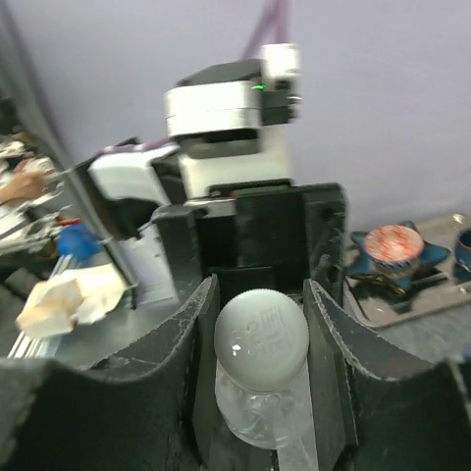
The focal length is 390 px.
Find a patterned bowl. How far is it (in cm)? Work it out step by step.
Pixel: (393, 247)
Opposite edges: (373, 263), (419, 234)
Size in the image = √((419 - 373)² + (263 - 234)²) = 54 px
Actual size ≈ 11.7 cm
Depth = focal length · actual size / size in the image = 390 · 11.7 / 54 = 84.5 cm
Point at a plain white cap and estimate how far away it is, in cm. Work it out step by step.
Pixel: (261, 331)
Opposite edges: (261, 288), (261, 392)
Size in the image = 392 - 288 = 104 px
Actual size ≈ 3.8 cm
Depth = focal length · actual size / size in the image = 390 · 3.8 / 104 = 14.2 cm
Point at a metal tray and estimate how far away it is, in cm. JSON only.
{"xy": [440, 291], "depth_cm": 75.2}
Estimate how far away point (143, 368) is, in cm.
7.0
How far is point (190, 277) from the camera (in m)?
0.210
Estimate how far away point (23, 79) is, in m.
0.644
